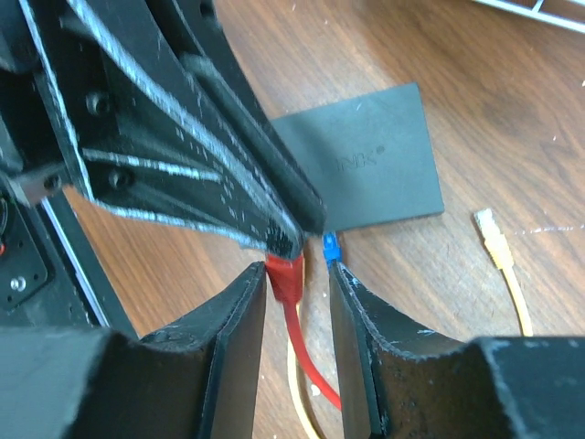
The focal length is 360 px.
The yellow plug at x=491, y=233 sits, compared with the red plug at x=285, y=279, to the right in the photo.
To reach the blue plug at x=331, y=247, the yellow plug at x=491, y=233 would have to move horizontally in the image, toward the left.
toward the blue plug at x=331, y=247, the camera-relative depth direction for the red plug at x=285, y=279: farther
